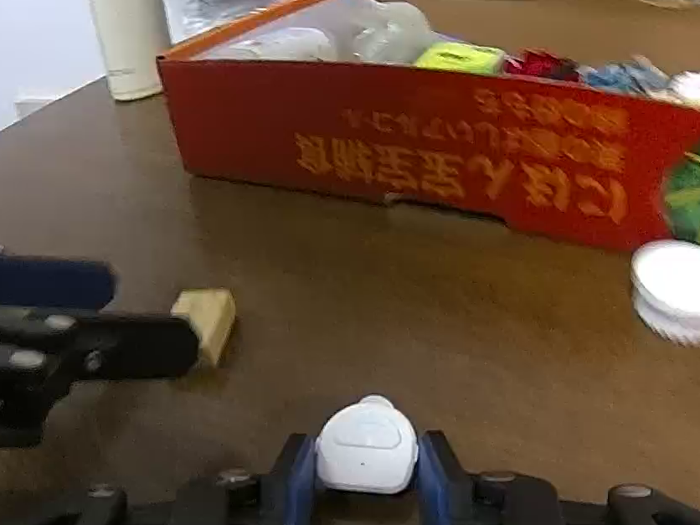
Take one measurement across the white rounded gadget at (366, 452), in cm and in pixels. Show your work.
Real size ~ 2.3 cm
Endpoints: (363, 492), (371, 395)
Size in pixels = sqrt((371 - 363)**2 + (492 - 395)**2) = 97 px
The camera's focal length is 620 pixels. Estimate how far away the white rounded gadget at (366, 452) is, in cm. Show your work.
Depth = focal length * real size / size in pixels = 620 * 2.3 / 97 = 14.7 cm
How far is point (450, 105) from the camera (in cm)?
24.0
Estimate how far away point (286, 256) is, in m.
0.267
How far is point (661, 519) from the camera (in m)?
0.080
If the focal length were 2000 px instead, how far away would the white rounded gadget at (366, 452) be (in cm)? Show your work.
Depth = focal length * real size / size in pixels = 2000 * 2.3 / 97 = 47.4 cm
